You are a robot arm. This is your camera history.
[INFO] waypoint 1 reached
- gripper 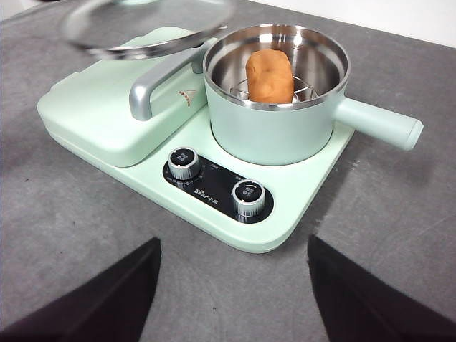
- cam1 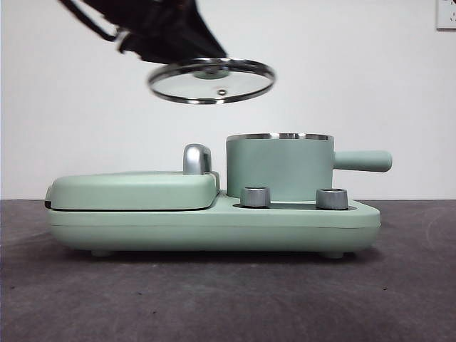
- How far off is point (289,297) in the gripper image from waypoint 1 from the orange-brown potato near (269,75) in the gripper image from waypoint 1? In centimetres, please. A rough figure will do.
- About 23 centimetres.
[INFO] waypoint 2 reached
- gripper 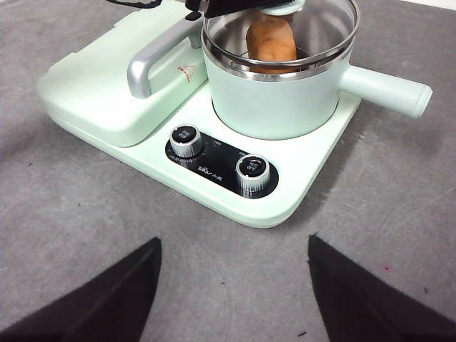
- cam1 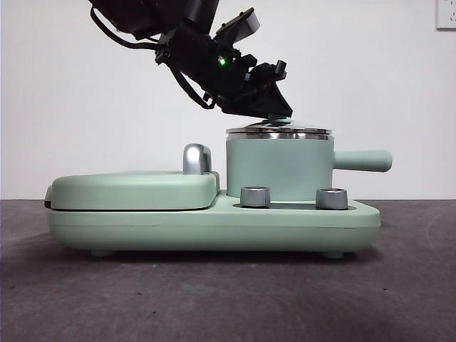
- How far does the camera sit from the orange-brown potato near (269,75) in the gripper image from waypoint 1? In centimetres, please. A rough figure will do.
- About 34 centimetres.
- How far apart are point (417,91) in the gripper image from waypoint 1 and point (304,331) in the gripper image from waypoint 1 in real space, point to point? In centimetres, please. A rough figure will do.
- About 43 centimetres.
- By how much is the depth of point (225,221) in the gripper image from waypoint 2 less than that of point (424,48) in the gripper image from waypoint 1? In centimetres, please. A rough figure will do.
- 24 centimetres.
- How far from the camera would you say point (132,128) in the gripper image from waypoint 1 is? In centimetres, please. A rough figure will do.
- About 37 centimetres.
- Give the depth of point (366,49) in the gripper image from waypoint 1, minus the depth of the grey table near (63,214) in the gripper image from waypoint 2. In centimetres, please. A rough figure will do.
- 23 centimetres.
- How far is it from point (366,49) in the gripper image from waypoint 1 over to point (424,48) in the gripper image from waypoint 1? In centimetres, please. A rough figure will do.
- About 11 centimetres.
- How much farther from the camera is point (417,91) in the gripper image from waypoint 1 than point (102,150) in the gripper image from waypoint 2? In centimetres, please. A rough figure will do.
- 11 centimetres.
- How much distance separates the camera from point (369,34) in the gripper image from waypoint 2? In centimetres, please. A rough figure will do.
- About 56 centimetres.
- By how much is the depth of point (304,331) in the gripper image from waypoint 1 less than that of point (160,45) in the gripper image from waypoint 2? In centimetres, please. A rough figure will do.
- 6 centimetres.
